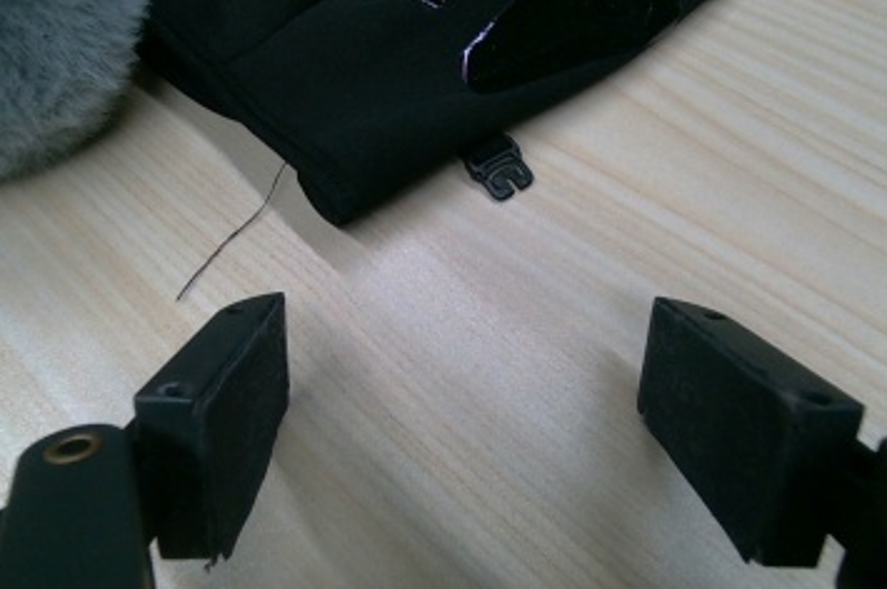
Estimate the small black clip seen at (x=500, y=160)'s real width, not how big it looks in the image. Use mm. ~13 millimetres.
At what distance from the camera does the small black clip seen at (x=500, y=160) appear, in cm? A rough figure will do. ~13 centimetres.
